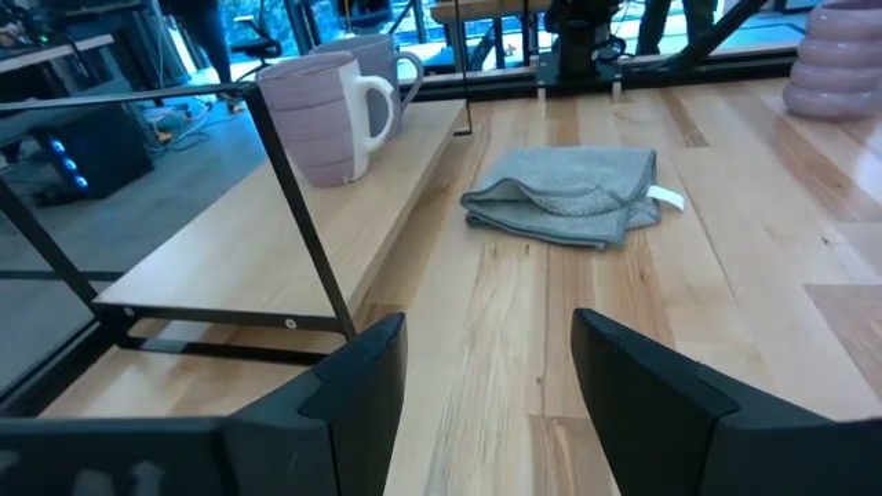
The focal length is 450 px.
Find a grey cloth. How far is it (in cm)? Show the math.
Pixel: (558, 194)
Edges: (469, 192), (649, 199)
Apparent size = √((649 − 469)² + (199 − 192)²) = 180 px
Real size ≈ 15.9 cm
Distance from the camera = focal length × real size / apparent size = 450 × 15.9 / 180 = 39.8 cm
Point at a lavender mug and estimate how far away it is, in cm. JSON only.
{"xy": [317, 87], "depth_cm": 35.5}
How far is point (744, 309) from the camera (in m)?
0.284
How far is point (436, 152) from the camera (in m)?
0.454
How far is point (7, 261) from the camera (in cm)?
233.6
